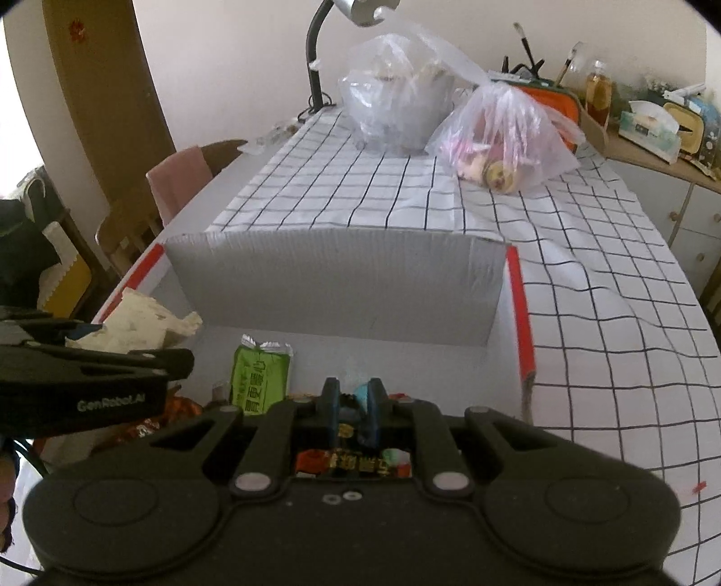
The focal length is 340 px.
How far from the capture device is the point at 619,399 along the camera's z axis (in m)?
0.203

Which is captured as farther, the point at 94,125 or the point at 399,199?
the point at 94,125

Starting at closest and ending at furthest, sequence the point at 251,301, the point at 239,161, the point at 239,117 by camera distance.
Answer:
1. the point at 251,301
2. the point at 239,161
3. the point at 239,117

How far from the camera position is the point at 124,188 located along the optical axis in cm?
171.1

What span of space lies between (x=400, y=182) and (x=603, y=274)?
12.09 inches

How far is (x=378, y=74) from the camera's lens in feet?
1.539

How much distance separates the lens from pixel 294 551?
4.0cm

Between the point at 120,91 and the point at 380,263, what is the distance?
2.431m

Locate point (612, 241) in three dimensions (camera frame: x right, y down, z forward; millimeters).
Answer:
(327, -84, 329)

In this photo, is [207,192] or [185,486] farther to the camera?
[207,192]

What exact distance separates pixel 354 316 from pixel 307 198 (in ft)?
0.888

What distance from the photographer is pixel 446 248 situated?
0.658ft

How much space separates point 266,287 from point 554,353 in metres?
0.244

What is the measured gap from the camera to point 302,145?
60.8 centimetres

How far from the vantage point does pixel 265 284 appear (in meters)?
0.257

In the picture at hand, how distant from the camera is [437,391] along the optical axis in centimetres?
24.0

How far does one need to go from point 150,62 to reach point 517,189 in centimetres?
116.1

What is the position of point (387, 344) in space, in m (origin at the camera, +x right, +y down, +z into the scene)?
(0.027, 0.030, 0.273)

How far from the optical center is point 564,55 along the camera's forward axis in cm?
54.2

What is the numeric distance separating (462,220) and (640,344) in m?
0.242

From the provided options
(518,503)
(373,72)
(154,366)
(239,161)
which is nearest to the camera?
(518,503)

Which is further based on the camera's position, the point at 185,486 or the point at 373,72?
the point at 373,72

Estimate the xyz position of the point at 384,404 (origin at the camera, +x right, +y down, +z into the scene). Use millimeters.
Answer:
(9, 29, 98)
